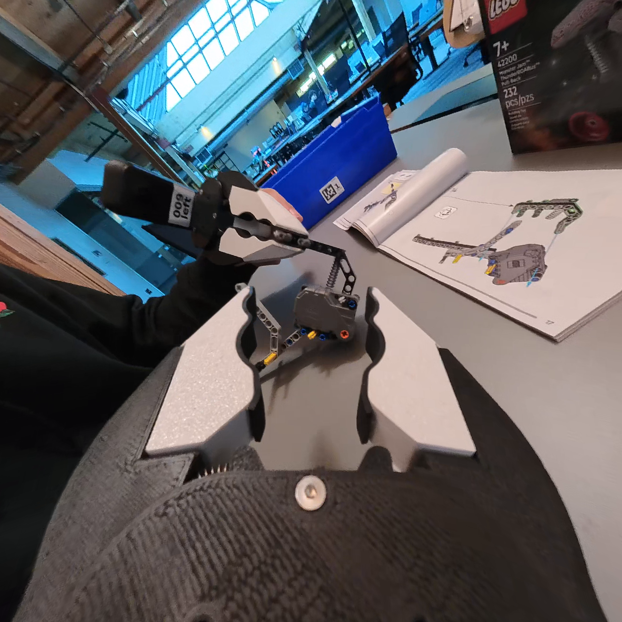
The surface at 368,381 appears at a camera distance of 8 cm.
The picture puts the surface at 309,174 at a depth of 46 cm.
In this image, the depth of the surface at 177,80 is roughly 494 cm.
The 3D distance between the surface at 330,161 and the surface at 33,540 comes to 55 cm.
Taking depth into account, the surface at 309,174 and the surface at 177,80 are 659 cm apart.
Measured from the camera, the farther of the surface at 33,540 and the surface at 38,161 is the surface at 38,161.
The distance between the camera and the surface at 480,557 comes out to 4 cm.
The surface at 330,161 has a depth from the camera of 46 cm.
